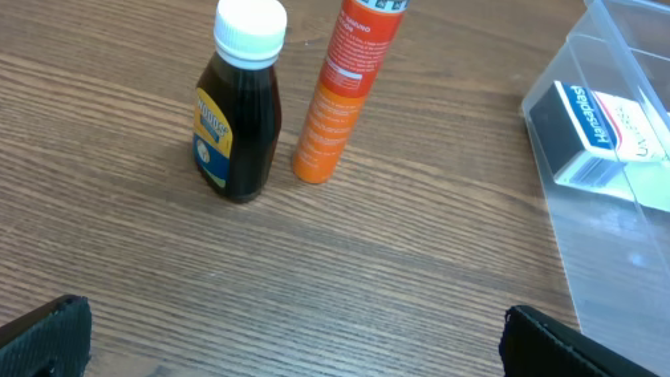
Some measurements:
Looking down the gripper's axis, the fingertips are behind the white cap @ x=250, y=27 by 0.109 m.
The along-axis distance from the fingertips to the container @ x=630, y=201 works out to 0.128 m.
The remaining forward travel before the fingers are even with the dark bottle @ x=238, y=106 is 0.120 m.
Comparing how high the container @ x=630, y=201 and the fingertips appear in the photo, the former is higher.
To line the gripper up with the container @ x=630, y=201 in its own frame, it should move 0.181 m to the right and 0.044 m down.
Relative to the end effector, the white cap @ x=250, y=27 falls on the left.
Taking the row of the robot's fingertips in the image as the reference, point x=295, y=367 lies below it.
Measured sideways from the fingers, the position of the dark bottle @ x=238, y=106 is 0.025 m to the left.
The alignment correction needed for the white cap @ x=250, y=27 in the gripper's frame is 0.017 m to the left and 0.047 m up.
